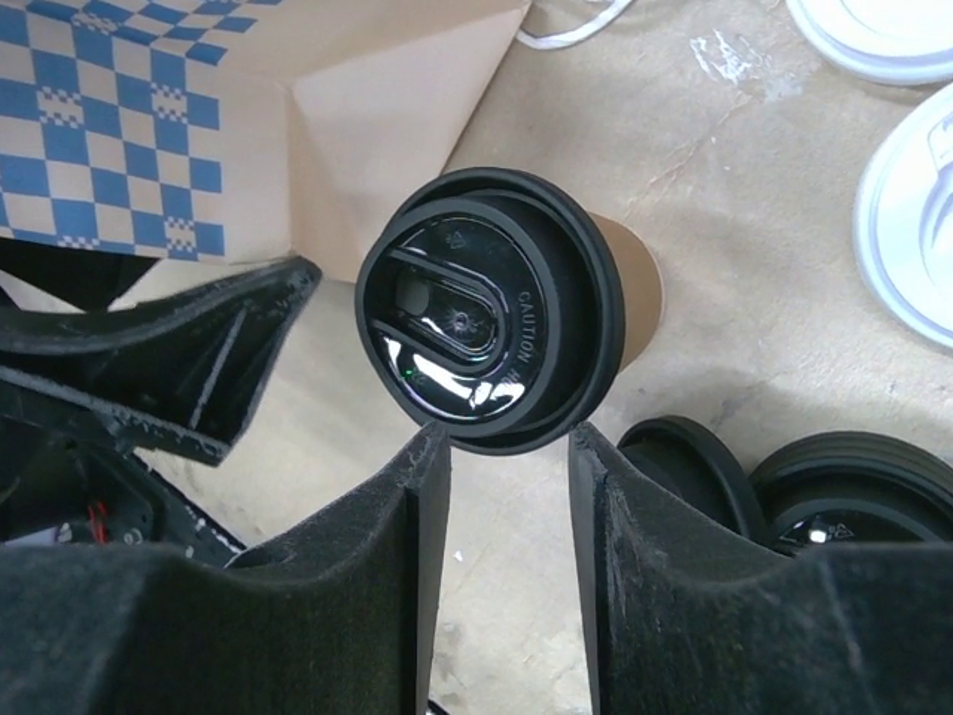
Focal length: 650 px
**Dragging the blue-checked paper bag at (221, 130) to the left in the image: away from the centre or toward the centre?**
away from the centre

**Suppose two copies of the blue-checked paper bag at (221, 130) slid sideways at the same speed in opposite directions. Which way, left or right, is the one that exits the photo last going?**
right

